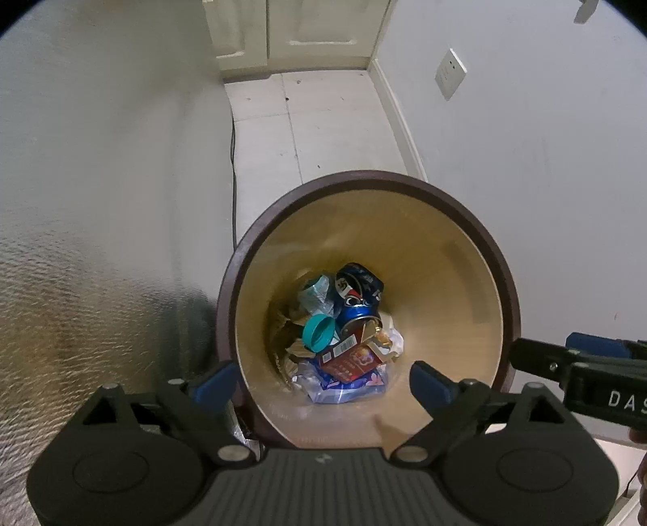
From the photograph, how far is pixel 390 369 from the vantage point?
0.393 m

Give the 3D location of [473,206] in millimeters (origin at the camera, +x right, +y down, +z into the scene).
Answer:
(325, -188, 570)

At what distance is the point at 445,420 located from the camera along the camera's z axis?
0.240 ft

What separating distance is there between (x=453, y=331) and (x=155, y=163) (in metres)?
0.375

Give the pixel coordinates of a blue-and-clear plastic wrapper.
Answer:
(344, 389)

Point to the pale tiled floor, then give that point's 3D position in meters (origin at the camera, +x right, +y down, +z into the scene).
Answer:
[323, 121], at (0.004, -0.514, 0.793)

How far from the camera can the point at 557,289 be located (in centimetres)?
38.2

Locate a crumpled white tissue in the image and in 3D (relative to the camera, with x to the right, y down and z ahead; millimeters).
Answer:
(394, 340), at (102, 64, 418)

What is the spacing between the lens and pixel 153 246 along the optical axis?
25.9 cm

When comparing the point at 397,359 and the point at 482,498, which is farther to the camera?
the point at 397,359

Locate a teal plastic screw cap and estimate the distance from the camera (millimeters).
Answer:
[319, 333], 386 millimeters

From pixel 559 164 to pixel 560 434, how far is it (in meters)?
0.460

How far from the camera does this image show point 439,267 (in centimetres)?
30.2

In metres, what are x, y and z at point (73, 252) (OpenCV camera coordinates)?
(-0.151, -0.026, 0.135)

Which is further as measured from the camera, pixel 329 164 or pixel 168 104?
pixel 329 164

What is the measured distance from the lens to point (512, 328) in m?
0.221

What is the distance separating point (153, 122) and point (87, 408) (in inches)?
12.48

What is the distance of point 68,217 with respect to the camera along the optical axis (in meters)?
0.131

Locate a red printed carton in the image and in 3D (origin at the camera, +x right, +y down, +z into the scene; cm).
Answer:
(351,361), at (3.7, 8.4, 37.6)

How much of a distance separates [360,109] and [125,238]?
85.6 centimetres

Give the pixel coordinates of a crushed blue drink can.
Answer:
[359, 300]

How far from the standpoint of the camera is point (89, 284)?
15.2cm
